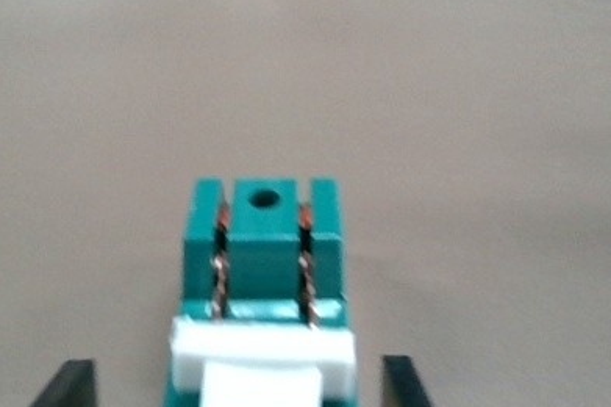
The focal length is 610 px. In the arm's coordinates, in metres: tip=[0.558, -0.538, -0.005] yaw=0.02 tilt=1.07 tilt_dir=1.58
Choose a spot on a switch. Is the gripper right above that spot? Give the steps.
Switch: pixel (261, 246)
Going straight down, the gripper lands at: (240, 380)
Offset right in the picture ≈ 0.006 m
Offset up in the picture ≈ 0.008 m
Picture right, in the arm's axes = (cos(yaw), sin(yaw)) = (cos(0.02), sin(0.02)) = (1.000, 0.020)
Picture up, in the arm's axes = (-sin(yaw), cos(yaw)) = (-0.020, 1.000)
Move = offset right * picture right + offset up * picture up = 0.006 * (1.000, 0.020) + 0.008 * (-0.020, 1.000) = (0.006, 0.008) m
Goal = tip + move = (0.558, -0.538) + (0.006, 0.008) = (0.564, -0.530) m
Length of the move = sqrt(0.006^2 + 0.008^2) = 0.010 m
Lined up (within 0.02 m)? 0.010 < 0.02, so yes
